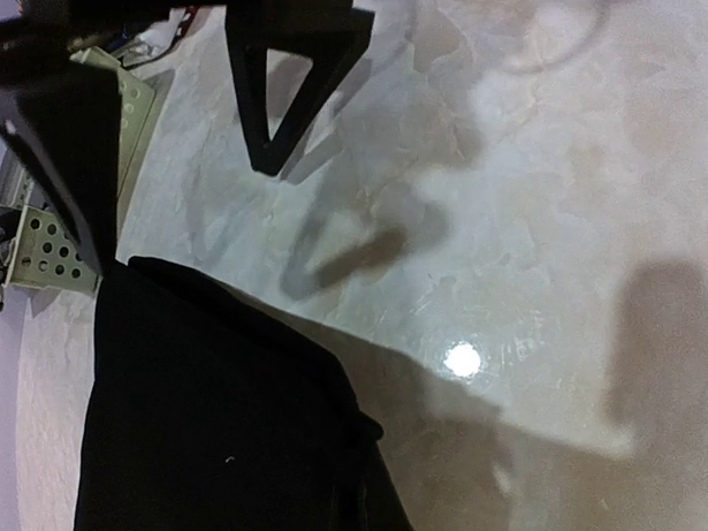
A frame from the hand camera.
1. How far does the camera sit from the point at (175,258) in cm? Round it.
Roughly 23 centimeters
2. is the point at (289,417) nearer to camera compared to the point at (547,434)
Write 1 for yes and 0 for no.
0
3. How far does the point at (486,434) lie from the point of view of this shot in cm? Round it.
Roughly 13 centimeters
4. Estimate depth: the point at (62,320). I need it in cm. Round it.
Roughly 32 centimeters
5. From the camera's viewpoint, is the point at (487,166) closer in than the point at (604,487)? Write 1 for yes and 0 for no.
0
